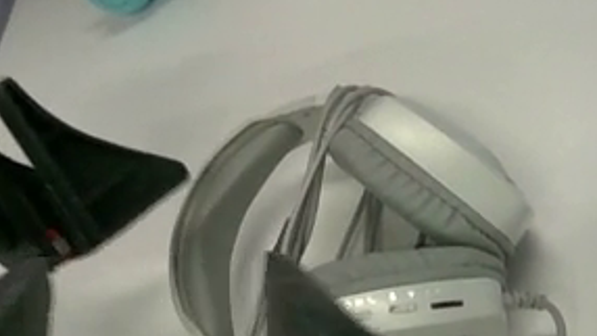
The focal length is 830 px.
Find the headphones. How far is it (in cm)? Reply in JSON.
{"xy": [418, 272], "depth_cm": 37.8}
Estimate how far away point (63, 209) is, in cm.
42.1
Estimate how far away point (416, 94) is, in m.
0.533
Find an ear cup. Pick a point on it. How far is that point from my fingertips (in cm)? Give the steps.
Where the fingertips would meet: at (154, 276), depth ≈ 14.9 cm
Ear cup: at (362, 153), depth ≈ 42.1 cm
Ahead = object depth - fingertip depth = 42.1 - 14.9 = 27.2 cm
Right of the fingertips ≈ 9.6 cm
Down from the fingertips ≈ -2.7 cm
Distance = sqrt(ahead^2 + right^2 + down^2) = sqrt(27.2^2 + 9.6^2 + (-2.7)^2) = 29.0 cm
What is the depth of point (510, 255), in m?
0.442
